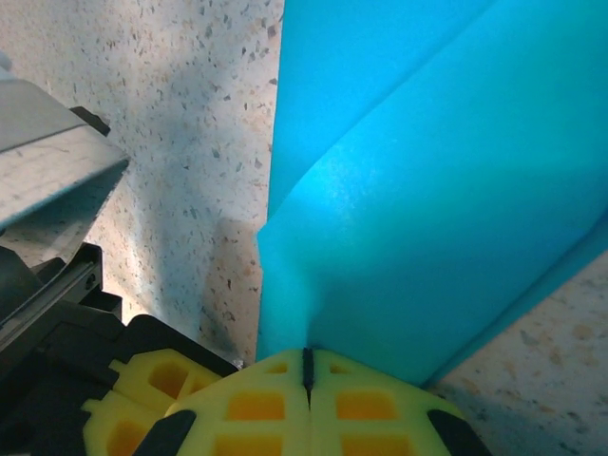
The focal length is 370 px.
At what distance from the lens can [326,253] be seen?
84 millimetres

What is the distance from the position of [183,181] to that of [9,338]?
0.224ft

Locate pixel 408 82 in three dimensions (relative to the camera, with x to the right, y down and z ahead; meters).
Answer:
(0.018, -0.027, 0.066)

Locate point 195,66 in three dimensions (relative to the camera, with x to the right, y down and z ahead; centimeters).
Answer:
(-3.5, -5.2, 11.7)

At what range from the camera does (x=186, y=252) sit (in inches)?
5.56

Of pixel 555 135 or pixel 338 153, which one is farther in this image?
pixel 338 153

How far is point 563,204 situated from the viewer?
2.07 inches

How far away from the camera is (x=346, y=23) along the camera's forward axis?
7.3cm

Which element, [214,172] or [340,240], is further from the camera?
[214,172]

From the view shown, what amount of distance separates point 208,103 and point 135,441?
0.095 metres

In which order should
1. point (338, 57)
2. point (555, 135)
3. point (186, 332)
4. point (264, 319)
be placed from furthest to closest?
1. point (186, 332)
2. point (264, 319)
3. point (338, 57)
4. point (555, 135)

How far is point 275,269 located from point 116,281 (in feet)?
0.489

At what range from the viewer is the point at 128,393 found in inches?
3.71

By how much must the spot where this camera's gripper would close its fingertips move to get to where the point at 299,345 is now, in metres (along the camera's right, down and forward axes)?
(-0.003, -0.005, 0.004)

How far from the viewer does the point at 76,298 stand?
0.413ft

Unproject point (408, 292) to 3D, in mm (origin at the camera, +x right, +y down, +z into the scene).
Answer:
(20, 12, 72)

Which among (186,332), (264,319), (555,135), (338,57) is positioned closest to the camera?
(555,135)

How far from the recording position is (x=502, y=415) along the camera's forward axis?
0.066 metres

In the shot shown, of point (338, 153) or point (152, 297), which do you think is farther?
point (152, 297)

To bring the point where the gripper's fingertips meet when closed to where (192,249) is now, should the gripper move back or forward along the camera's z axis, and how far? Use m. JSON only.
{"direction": "forward", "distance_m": 0.045}

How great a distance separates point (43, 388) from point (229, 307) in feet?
0.177

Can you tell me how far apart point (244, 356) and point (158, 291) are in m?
0.066

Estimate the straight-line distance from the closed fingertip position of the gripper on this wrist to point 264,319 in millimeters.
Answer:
23

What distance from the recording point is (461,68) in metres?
0.059

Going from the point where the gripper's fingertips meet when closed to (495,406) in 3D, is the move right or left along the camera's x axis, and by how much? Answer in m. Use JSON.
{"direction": "right", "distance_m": 0.033}

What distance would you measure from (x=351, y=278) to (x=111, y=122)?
15.3 centimetres

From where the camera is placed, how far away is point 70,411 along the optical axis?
86 mm
